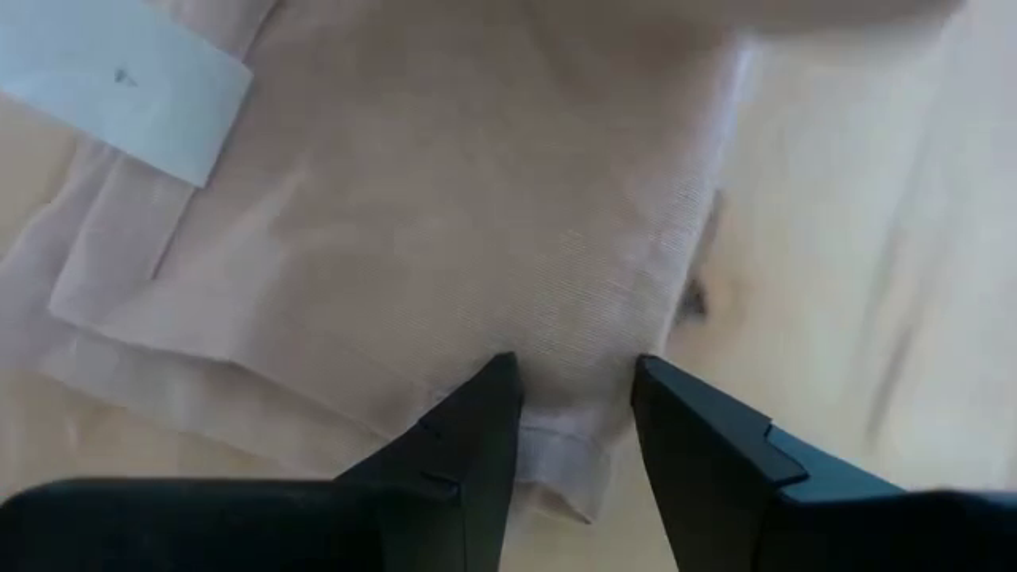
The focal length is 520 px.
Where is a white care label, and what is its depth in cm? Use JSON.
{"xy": [107, 65], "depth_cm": 9.7}
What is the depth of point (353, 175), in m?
0.12
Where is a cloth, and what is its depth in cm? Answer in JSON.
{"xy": [447, 215], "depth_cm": 11.6}
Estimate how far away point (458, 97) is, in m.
0.12
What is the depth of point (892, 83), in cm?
13.0
